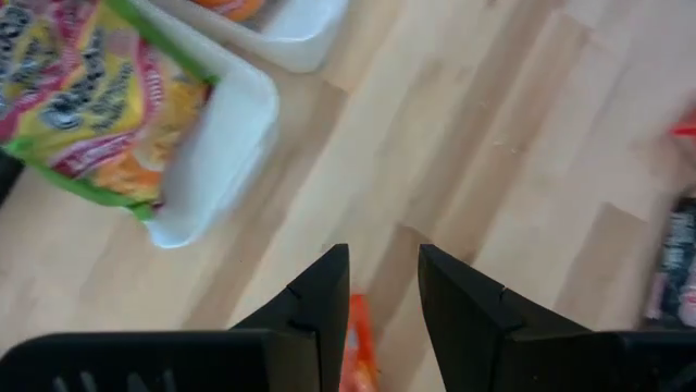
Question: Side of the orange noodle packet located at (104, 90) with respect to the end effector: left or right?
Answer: Left

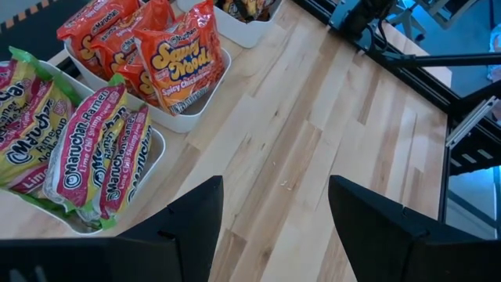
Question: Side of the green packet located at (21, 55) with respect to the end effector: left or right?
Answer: Left

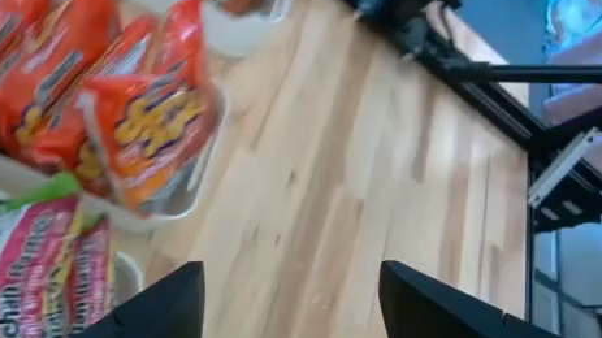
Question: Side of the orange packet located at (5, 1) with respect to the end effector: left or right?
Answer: Left

